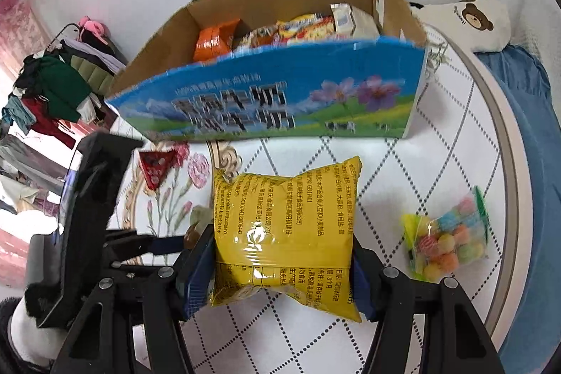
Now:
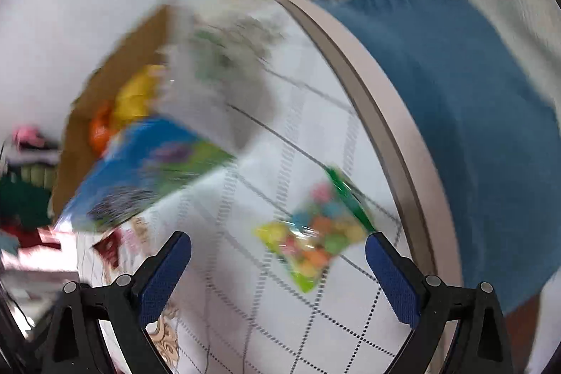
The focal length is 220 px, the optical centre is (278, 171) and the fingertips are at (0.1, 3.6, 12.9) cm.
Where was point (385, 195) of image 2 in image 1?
[500, 230]
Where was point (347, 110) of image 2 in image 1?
[495, 149]
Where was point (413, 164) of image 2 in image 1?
[522, 216]
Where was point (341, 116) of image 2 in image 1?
[490, 153]
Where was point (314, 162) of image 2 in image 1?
[465, 179]
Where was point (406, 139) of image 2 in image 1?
[523, 195]
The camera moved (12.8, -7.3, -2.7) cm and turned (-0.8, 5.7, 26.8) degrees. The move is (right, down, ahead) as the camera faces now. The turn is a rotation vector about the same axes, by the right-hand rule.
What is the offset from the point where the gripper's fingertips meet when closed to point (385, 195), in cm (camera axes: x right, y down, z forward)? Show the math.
Same point in image 1: (500, 230)
Lens distortion: too large to triangulate
Depth by eye ≈ 18.2 cm
Right of the camera ≈ 9.7 cm
Down from the camera ≈ 2.2 cm
Offset = (right, down, depth) - fingertips = (9.7, 2.2, 18.2) - (0.1, 3.6, 12.9) = (9.6, -1.4, 5.3) cm
Between the fingers? no
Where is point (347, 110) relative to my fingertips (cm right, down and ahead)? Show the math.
Same point in image 1: (495, 149)
Lens distortion: too large to triangulate
Depth by eye ≈ 20.6 cm
Right of the camera ≈ 6.8 cm
Down from the camera ≈ -6.0 cm
Offset = (right, down, depth) - fingertips = (6.8, -6.0, 20.6) - (0.1, 3.6, 12.9) = (6.7, -9.6, 7.7) cm
Between the fingers? no
